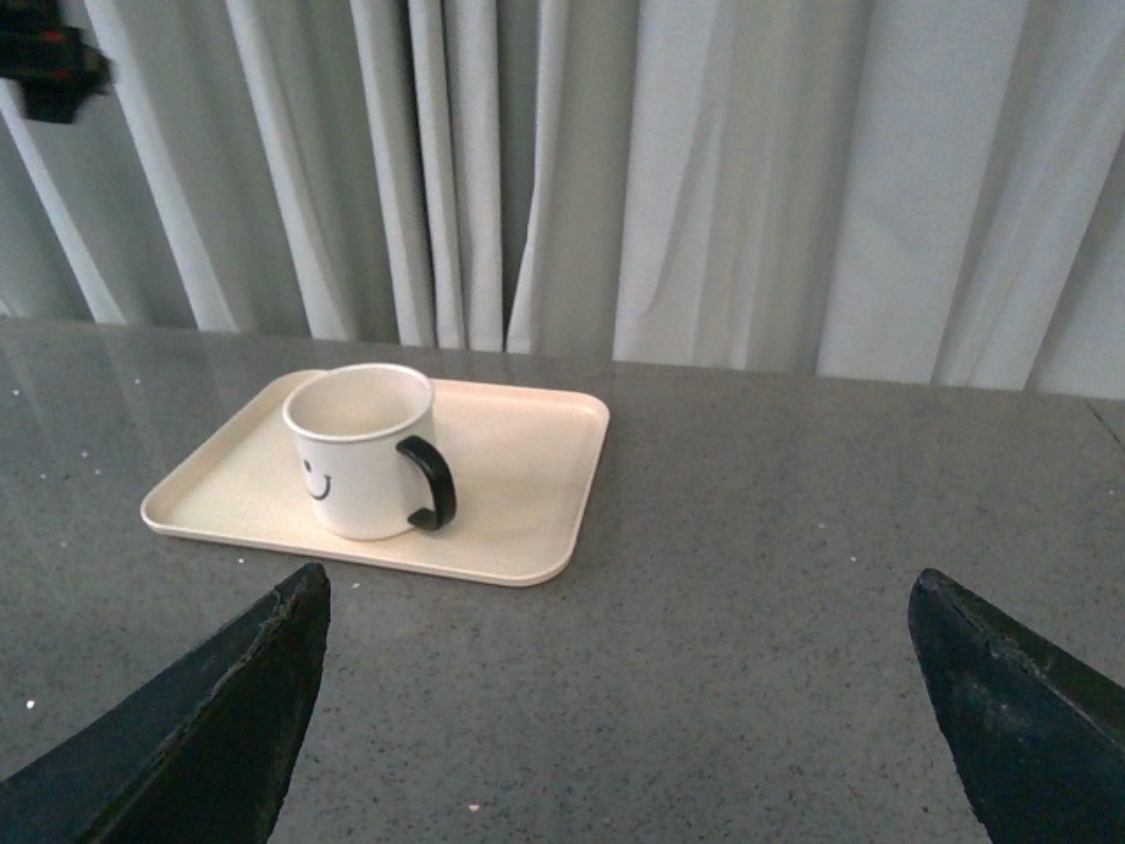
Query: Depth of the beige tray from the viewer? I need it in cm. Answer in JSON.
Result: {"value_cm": 54.1}
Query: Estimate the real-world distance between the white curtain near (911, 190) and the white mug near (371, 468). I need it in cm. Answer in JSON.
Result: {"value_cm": 44.7}
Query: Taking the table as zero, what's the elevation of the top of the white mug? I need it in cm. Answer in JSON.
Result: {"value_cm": 9.0}
